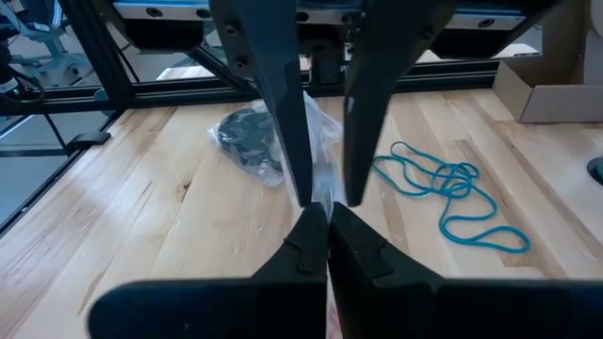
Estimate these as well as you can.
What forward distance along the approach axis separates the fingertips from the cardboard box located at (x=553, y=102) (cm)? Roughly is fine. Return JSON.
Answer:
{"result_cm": 29}
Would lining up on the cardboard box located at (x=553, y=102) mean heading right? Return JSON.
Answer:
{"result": true}
